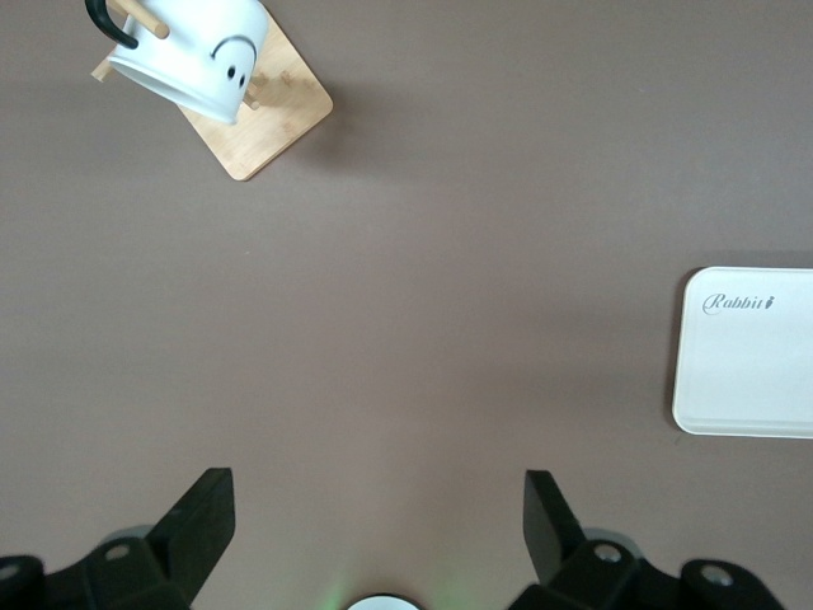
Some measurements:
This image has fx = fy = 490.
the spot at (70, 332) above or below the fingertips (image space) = above
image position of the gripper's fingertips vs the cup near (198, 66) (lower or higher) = lower
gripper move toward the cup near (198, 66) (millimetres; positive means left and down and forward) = 139, -217, 200
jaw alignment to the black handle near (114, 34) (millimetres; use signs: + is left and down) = 185, -229
